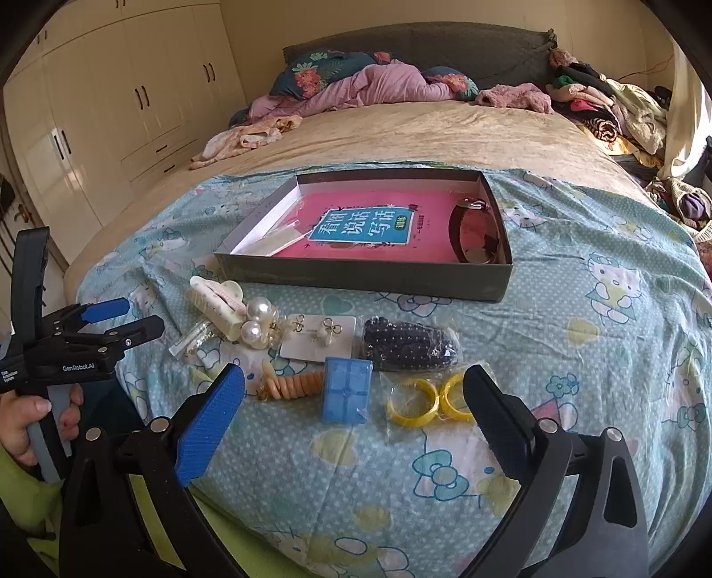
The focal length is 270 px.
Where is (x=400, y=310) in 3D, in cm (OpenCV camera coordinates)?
(4.0, 1.5, 23.2)

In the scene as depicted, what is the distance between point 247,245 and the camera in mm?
331

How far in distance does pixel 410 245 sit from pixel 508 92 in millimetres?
1400

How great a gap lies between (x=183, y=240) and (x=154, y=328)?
334mm

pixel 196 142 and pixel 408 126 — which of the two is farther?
pixel 196 142

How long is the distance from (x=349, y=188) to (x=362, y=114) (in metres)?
0.881

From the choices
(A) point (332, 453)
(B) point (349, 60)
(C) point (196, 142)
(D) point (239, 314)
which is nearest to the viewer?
(A) point (332, 453)

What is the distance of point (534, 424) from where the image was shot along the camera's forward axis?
0.063 meters

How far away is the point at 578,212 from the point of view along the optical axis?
0.958ft

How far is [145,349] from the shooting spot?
263 mm

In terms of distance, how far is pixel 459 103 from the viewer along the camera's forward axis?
3.500 ft

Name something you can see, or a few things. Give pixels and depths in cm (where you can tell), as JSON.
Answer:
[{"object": "watch", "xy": [474, 231]}, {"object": "dark bead bag", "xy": [410, 345], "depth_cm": 18.9}, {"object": "blue square box", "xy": [347, 391], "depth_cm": 16.6}, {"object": "spiral hair tie", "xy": [294, 385]}, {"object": "earring card", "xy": [318, 338], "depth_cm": 21.8}, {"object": "shallow grey box", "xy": [365, 282], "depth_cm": 24.5}]

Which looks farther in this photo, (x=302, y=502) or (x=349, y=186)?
(x=349, y=186)

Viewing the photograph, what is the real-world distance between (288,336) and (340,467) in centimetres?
11.7

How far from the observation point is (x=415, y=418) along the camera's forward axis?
0.165 meters

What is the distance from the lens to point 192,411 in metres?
0.072

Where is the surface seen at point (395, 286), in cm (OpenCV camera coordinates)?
(3.6, -0.5, 23.7)

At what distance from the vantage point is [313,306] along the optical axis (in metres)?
0.252
